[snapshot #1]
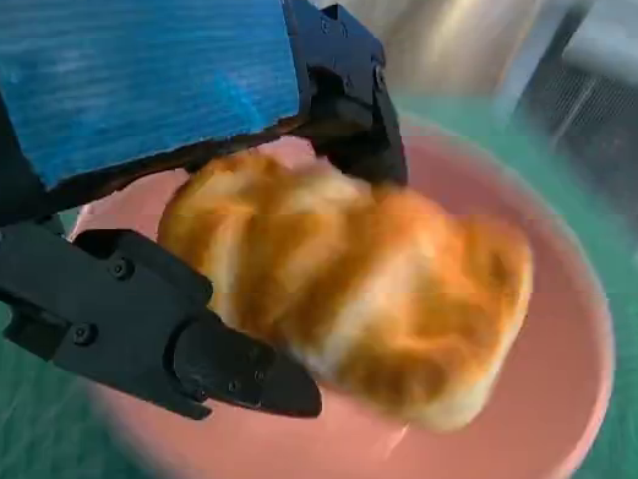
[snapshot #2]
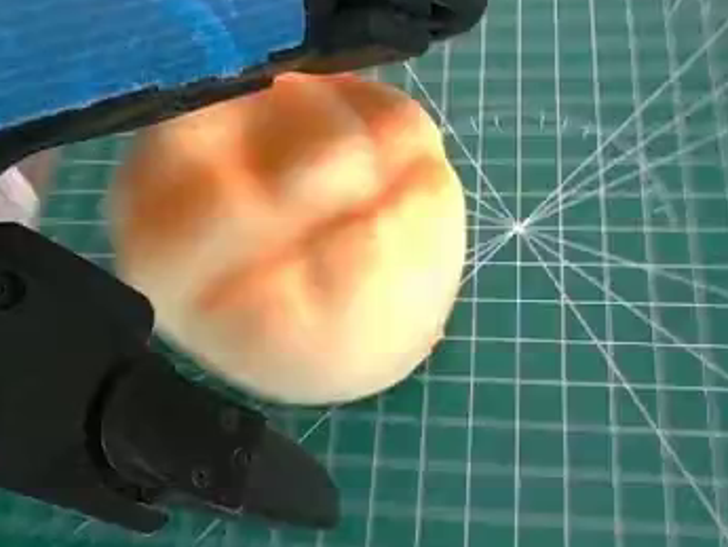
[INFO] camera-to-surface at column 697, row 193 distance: 192 millimeters
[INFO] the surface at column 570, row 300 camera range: 182 millimeters
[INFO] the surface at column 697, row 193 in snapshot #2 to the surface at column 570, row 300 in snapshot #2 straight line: 40 millimeters
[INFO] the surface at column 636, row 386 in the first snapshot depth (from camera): 283 millimeters
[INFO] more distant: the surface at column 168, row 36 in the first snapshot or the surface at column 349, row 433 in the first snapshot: the surface at column 349, row 433 in the first snapshot
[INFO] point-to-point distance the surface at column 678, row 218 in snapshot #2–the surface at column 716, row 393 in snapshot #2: 42 millimeters
